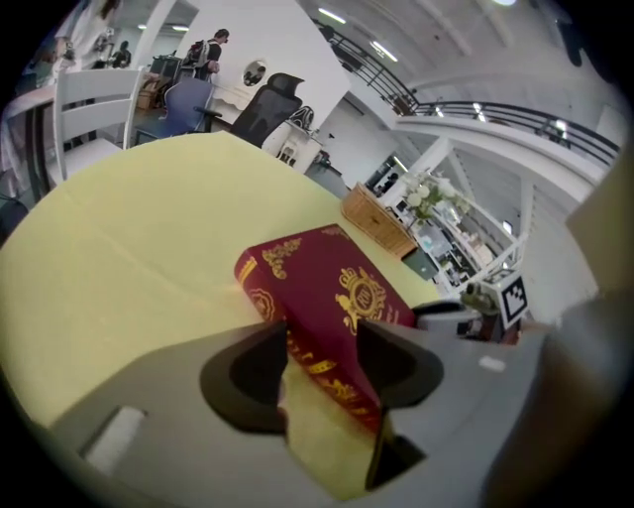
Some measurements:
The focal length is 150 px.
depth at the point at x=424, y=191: 35.8 centimetres
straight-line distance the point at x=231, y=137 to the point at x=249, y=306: 49.8 centimetres
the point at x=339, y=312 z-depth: 13.0 centimetres
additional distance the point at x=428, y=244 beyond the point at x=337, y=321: 171.0 centimetres
